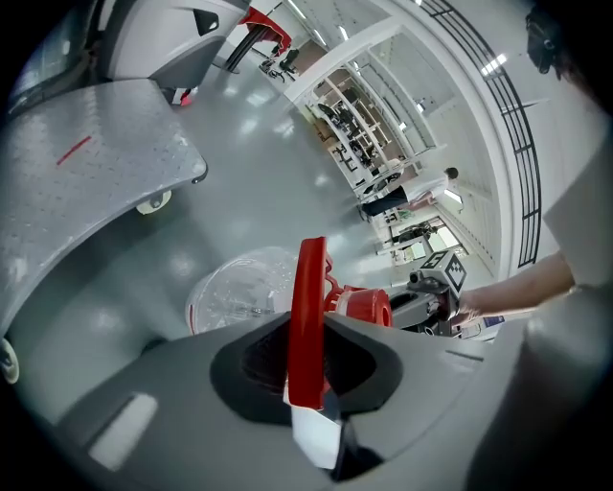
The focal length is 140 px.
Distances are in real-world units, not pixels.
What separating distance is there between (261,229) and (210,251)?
0.278 m

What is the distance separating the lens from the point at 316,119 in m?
2.051

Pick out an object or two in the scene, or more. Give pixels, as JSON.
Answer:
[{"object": "stiff red handle", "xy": [309, 315]}]

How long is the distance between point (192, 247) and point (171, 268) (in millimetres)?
101

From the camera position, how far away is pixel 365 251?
5.897ft

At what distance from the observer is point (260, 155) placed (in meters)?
0.863

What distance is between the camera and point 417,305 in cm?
18.3

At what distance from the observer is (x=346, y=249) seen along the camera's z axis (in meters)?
1.366

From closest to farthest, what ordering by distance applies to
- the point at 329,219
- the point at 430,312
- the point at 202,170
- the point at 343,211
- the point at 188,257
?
the point at 430,312 < the point at 202,170 < the point at 188,257 < the point at 329,219 < the point at 343,211

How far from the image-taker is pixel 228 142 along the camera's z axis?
0.686 m

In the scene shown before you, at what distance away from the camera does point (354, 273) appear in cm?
135.3

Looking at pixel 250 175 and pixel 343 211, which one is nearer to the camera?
pixel 250 175

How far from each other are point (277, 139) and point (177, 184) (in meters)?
1.125

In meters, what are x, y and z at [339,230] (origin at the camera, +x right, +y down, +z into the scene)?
(0.334, -0.152, 1.391)

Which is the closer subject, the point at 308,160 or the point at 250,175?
the point at 250,175

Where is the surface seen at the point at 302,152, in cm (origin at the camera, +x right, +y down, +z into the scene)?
(-3.4, -99.2, 138.4)

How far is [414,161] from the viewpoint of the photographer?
5.593ft

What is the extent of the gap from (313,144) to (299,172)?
99.3 centimetres
